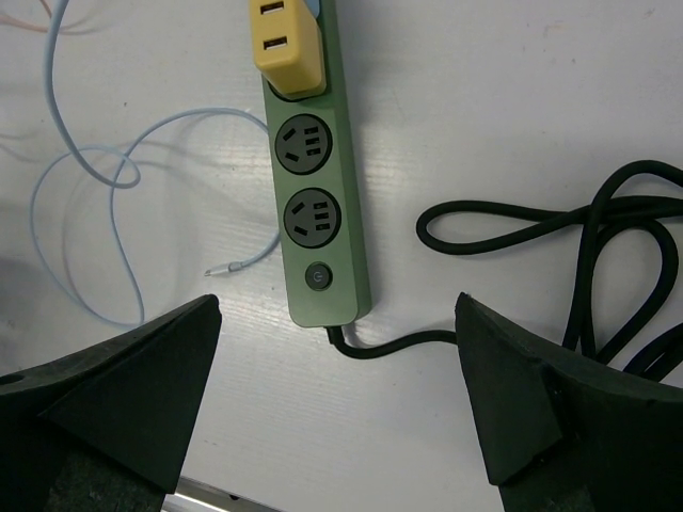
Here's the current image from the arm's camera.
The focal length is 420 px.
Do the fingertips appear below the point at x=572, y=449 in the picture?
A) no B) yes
A) no
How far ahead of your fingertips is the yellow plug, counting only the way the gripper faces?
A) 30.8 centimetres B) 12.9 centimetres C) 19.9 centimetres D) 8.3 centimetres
B) 12.9 centimetres
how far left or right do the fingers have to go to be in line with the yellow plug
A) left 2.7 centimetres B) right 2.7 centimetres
A) left 2.7 centimetres
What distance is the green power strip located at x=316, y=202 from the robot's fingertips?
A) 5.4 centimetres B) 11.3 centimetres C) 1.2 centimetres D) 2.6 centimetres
B) 11.3 centimetres
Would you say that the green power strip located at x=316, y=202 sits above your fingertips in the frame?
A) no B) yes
B) yes
